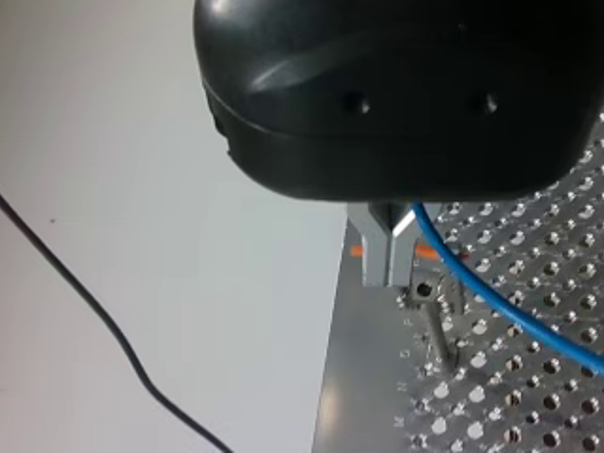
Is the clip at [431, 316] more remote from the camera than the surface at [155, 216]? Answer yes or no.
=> No
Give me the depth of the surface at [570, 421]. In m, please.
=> The depth is 0.301m.
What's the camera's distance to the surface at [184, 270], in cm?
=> The depth is 41.6cm.
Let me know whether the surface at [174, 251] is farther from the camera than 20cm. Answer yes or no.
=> Yes
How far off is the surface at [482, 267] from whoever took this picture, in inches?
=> The camera is 14.0in from the surface at [482, 267].
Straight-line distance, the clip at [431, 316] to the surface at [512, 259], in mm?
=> About 120mm apart.
